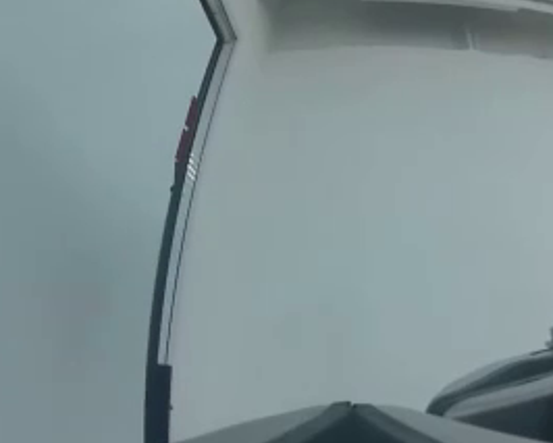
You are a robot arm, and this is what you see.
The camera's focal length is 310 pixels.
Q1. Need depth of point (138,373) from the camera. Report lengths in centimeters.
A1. 37.2 cm.

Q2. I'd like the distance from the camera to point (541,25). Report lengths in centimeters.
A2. 143.2 cm.

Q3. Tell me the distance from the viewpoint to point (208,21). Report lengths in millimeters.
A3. 545 mm.

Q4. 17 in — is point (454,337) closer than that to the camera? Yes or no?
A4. No.

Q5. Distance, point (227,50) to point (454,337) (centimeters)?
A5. 152.2 cm.

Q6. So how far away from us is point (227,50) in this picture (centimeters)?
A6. 136.4 cm.

